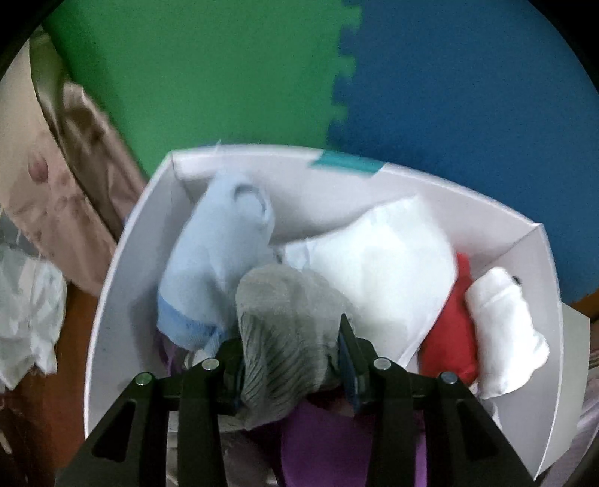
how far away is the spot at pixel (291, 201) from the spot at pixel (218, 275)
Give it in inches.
I'd say 2.9 in.
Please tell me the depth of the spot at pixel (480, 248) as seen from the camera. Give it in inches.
Roughly 6.5 in.
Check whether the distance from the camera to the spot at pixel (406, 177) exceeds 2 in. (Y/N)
Y.
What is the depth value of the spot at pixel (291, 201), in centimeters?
Its depth is about 15.2 cm.
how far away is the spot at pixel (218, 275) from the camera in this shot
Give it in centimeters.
I'd say 10.6 cm.
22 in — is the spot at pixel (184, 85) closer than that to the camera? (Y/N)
Y.
